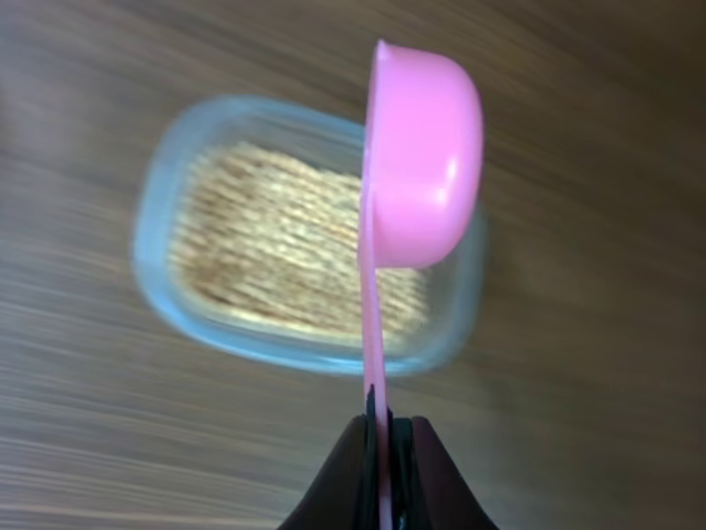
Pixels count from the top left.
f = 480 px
Which object lies further away from the lens, the spot at [528, 46] or the spot at [231, 40]?
the spot at [528, 46]
Which object lies further away from the lens, the spot at [191, 490] or the spot at [692, 370]?
the spot at [692, 370]
So how far is the spot at [191, 490] from the spot at [224, 483]?
17 mm
Estimate, in the real 3D scene, the distance from the spot at [231, 40] to the spot at [308, 246].
139 mm
Looking at this photo, what's the depth of the spot at [34, 192]?
261 mm
